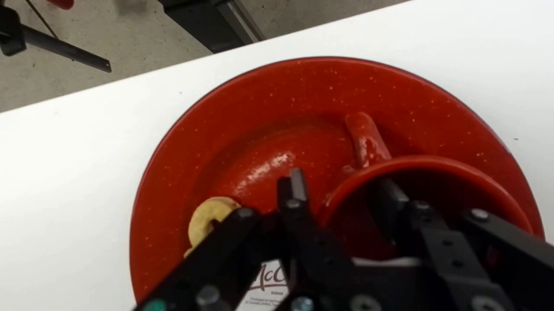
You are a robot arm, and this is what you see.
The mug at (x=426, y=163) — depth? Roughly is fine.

Approximately 139 mm

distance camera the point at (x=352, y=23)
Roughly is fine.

Approximately 215 mm

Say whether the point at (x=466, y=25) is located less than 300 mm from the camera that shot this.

Yes

